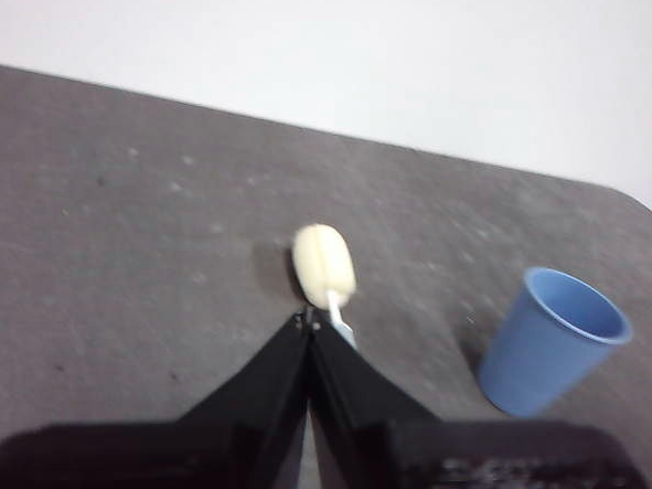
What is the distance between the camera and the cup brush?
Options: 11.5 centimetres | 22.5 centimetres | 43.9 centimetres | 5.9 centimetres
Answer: 43.9 centimetres
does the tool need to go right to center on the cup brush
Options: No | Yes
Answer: Yes
